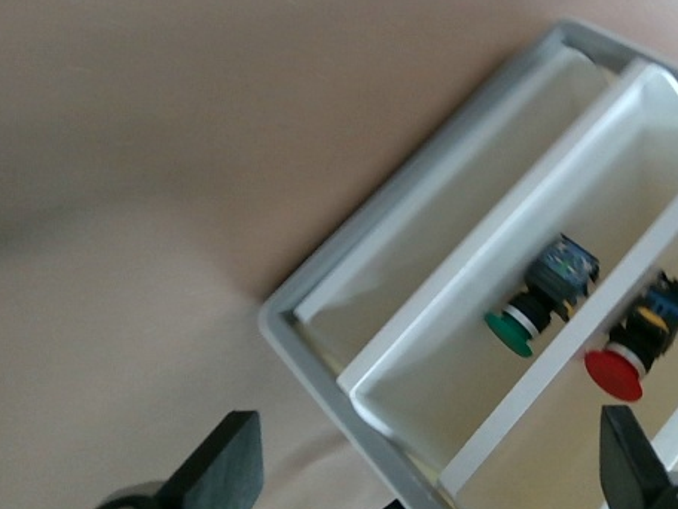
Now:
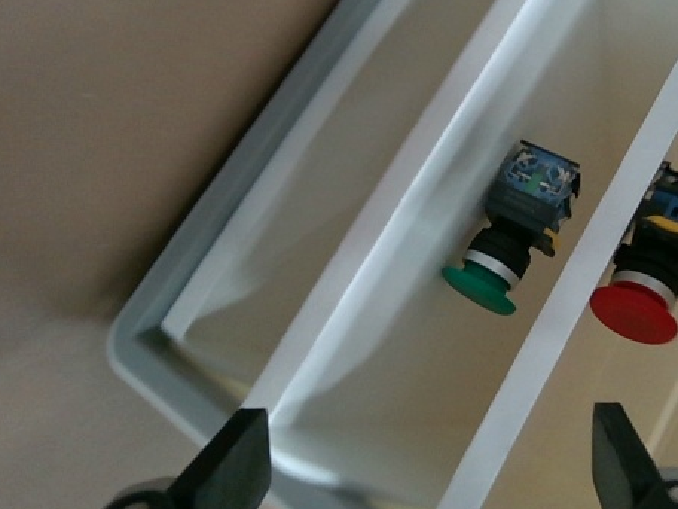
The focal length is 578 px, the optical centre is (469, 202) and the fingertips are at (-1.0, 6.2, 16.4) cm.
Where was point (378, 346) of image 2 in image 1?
[429, 358]
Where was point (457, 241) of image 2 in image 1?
[500, 297]
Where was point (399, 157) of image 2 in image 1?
[474, 234]
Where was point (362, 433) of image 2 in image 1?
[407, 415]
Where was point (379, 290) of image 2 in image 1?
[440, 320]
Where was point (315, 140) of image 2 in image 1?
[420, 208]
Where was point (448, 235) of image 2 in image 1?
[494, 291]
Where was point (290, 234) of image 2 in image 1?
[389, 268]
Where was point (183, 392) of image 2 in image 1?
[304, 355]
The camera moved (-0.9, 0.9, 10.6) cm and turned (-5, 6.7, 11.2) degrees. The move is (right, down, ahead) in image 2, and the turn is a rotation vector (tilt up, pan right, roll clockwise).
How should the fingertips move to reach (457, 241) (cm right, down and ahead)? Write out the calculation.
In image 1: (500, 297)
Lens distortion: small, but the parallax is too slight for a reliable depth
Estimated depth ≈ 25.9 cm
Right of the camera = (x − centre x) × depth / focal length = (457 − 469) × 25.9 / 578 = -0.5 cm
Down from the camera = (y − centre y) × depth / focal length = (241 − 202) × 25.9 / 578 = 1.7 cm
Offset = (right, down, depth) − fingertips = (-0.5, 1.7, 25.9) − (-1.0, 6.2, 16.4) = (0.5, -4.5, 9.5) cm
Would closing now pinch that exact spot? no
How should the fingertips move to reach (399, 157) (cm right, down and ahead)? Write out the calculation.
In image 1: (474, 234)
Lens distortion: small
Corrected for the turn = (474, 234) rotated by (5, -6.7, -11.2) degrees = (408, 189)
Parallax in y = 189 − 157 = 32 px
Pixels from centre = 189 − 202 = -13 px
Depth = (focal length × move down − pixels from centre × move ahead) / parallax = (578 × 0.9 − (-13) × 10.6) / 32 = (520.2 − (-137.8)) / 32 = 658 / 32 = 20.6 cm
Right of the camera = (x − centre x) × depth / focal length = (399 − 469) × 20.6 / 578 = -2.5 cm
Down from the camera = (y − centre y) × depth / focal length = (157 − 202) × 20.6 / 578 = -1.6 cm
Offset = (right, down, depth) − fingertips = (-2.5, -1.6, 20.6) − (-1.0, 6.2, 16.4) = (-1.5, -7.8, 4.2) cm
Would closing now pinch that exact spot? no
